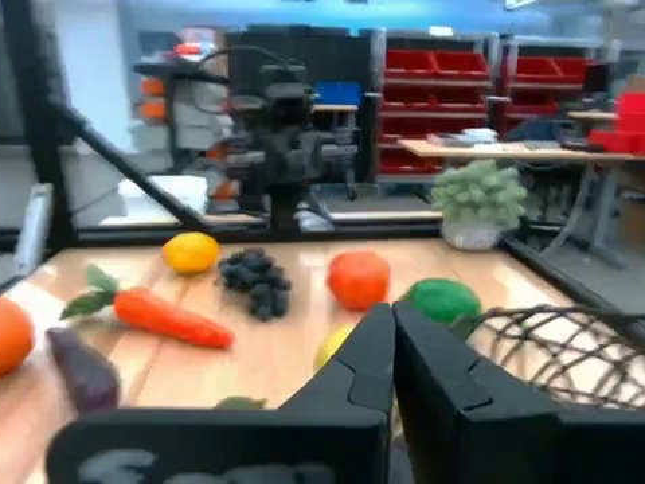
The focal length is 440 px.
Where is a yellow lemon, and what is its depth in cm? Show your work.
Location: (191, 249)
Opposite edges: (163, 253), (218, 253)
Span in pixels = 218 - 163 = 55 px
Physical span ≈ 7.3 cm
Depth = focal length * physical span / span in pixels = 440 * 7.3 / 55 = 58.4 cm
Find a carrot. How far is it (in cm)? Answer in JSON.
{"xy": [147, 311], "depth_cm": 45.2}
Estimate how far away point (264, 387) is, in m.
0.381
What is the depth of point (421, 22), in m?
4.554
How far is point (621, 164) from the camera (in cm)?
293.5
